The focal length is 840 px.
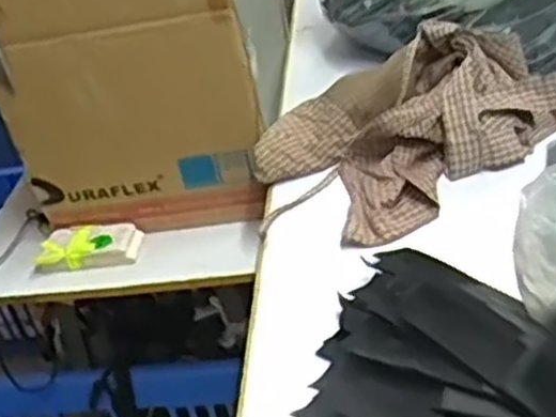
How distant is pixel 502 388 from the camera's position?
59.4cm

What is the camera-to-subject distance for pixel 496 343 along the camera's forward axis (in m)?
0.612

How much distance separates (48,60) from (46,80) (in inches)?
0.99

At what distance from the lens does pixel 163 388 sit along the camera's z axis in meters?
1.152

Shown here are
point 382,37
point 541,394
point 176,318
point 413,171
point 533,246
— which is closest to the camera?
point 541,394

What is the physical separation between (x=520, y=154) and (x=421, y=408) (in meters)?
0.388

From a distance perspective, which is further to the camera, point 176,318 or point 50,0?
point 176,318

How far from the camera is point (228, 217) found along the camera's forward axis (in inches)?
40.55

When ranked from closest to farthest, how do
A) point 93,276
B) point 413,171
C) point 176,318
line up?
point 413,171
point 93,276
point 176,318

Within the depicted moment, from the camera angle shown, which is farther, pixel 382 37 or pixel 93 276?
pixel 382 37

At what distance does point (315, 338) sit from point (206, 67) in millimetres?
360

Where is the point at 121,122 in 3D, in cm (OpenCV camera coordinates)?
(-18.4, -10.2, 99.3)

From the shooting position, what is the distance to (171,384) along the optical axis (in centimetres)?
114.7

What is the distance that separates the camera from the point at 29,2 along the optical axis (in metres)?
0.909

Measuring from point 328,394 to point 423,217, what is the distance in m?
0.272

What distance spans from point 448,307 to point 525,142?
1.127 ft

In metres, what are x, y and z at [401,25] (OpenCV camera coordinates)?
(0.160, -0.237, 1.074)

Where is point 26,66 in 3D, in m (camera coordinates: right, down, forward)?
(-0.284, -0.160, 0.955)

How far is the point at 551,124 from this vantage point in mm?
974

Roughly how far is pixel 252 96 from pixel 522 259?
1.313 feet

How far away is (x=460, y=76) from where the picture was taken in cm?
91.5

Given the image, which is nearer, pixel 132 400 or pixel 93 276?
pixel 93 276

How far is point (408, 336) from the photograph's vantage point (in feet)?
2.148
